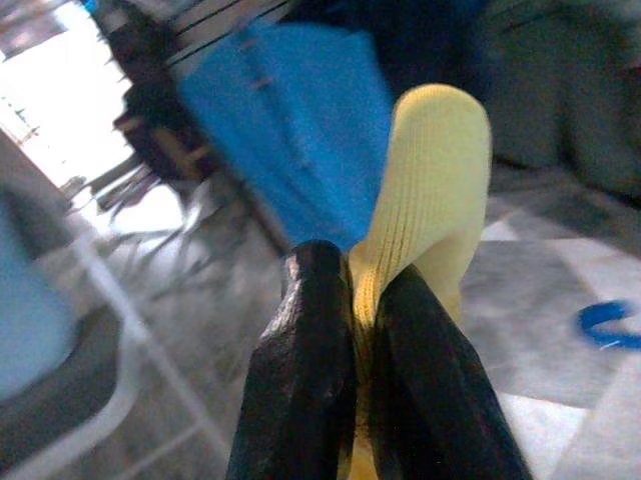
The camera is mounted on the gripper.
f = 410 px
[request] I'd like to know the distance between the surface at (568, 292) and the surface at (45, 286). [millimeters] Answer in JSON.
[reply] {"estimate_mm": 1083}
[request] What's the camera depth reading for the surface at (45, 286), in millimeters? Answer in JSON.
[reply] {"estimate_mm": 743}
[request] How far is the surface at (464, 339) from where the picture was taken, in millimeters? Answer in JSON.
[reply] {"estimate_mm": 62}
